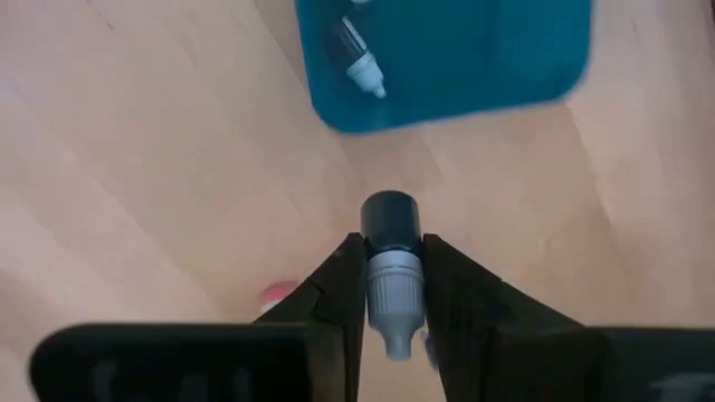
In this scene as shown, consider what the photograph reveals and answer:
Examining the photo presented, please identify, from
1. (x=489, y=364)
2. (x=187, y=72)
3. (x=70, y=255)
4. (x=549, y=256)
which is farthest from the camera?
(x=549, y=256)

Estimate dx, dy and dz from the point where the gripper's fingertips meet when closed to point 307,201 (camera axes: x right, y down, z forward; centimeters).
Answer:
(-4.4, -1.8, 13.1)

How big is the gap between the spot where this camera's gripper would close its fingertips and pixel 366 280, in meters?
0.017

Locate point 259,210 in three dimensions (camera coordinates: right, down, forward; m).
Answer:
(-0.065, 0.006, 0.239)

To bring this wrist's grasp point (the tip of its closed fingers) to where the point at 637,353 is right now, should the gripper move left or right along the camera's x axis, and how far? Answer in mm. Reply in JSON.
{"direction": "right", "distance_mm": 16}

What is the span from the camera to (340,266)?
0.082 metres

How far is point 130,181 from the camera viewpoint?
0.737 feet

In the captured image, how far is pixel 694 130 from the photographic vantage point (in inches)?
9.77

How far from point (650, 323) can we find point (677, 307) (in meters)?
0.025

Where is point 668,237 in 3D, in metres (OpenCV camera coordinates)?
(0.240, 0.028, 0.276)

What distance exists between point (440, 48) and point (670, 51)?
0.496 feet

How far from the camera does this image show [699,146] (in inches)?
9.95

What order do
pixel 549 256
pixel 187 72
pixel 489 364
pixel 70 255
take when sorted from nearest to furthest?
pixel 489 364 < pixel 187 72 < pixel 70 255 < pixel 549 256

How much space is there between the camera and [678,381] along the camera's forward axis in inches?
1.40

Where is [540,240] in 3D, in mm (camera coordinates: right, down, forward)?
(136, 30, 267)

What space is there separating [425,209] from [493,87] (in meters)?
0.089

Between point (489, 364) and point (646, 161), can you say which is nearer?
point (489, 364)

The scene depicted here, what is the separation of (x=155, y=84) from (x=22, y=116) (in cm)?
7.9

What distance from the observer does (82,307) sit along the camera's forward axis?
0.251m

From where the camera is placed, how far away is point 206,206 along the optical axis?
23.5cm

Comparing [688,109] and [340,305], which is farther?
[688,109]

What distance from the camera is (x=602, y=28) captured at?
0.721 ft

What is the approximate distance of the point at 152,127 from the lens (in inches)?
8.48

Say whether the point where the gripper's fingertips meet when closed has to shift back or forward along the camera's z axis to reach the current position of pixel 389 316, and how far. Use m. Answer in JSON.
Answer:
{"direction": "back", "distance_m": 0.024}

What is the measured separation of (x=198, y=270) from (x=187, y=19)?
15.8 cm

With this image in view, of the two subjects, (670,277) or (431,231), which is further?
(670,277)

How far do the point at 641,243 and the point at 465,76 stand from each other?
0.647 ft
